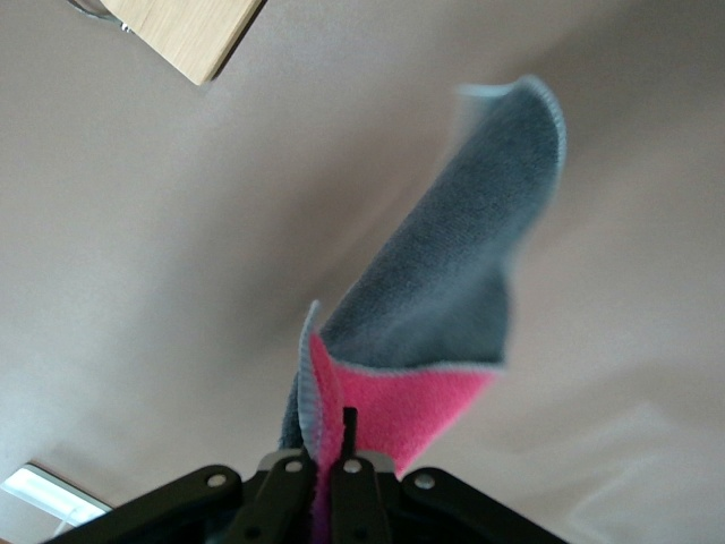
**Question:** Please give distance of the surface at x=82, y=215 from the cloth at x=453, y=272. Report lengths in meters. Use a full sentence.
**Answer:** Measured in 3D, the distance from the surface at x=82, y=215 to the cloth at x=453, y=272 is 0.365 meters.

**Question:** What's the as-the-crow-flies distance from the surface at x=449, y=156 to the surface at x=59, y=132? Report lengths in meters. Reply in plain English.
**Answer:** Straight-line distance, the surface at x=449, y=156 to the surface at x=59, y=132: 0.338 meters.

**Question:** Of the two, the surface at x=685, y=340 and the cloth at x=453, y=272, which is closest to the camera? Use a full sentence.
**Answer:** In this photo, of the surface at x=685, y=340 and the cloth at x=453, y=272, the one closer to the camera is the cloth at x=453, y=272.

